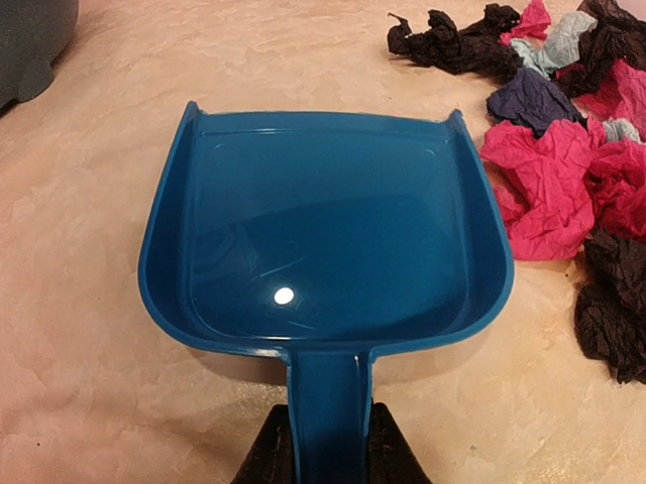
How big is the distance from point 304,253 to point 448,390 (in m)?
0.066

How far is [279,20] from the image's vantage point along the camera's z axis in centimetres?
22.0

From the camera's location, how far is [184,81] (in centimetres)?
18.3

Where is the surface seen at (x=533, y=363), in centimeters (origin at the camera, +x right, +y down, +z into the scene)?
(7.3, 4.2, 10.5)

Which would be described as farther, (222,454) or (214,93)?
(214,93)

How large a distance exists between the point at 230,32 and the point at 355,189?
16.9 centimetres

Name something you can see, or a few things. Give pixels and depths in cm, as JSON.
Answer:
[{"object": "empty dustpan", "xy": [323, 232], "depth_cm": 12.3}]

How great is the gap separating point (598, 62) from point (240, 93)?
0.200 m

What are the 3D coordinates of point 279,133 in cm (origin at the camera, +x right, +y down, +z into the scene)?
(-1.8, -4.4, 13.8)

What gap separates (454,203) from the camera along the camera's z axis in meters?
0.130

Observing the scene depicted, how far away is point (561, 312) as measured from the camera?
4.49 inches

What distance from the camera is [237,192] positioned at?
12.8 centimetres

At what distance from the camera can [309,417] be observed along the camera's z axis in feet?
0.250

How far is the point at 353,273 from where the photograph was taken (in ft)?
0.386

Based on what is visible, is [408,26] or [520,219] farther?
[408,26]

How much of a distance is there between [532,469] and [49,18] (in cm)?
36.7

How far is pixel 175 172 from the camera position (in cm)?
11.8

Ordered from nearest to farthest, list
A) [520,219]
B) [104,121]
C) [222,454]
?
[222,454]
[520,219]
[104,121]
